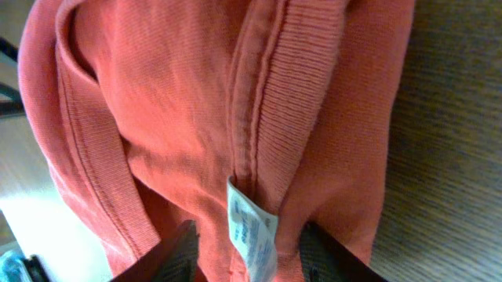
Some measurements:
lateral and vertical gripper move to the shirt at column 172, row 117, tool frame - Left: 3.0 cm, up: 3.7 cm
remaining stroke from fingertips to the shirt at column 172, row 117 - 2.3 cm
